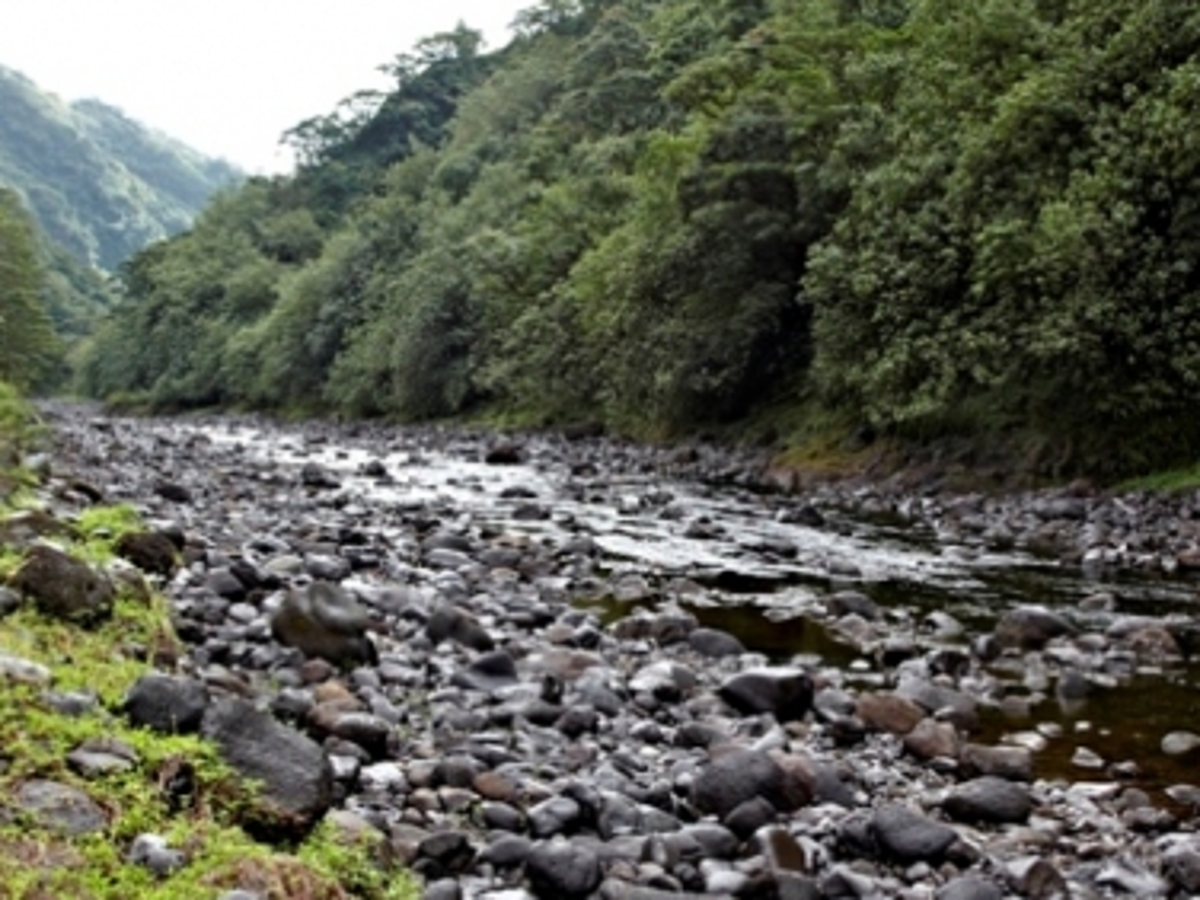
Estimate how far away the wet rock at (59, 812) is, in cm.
466.0
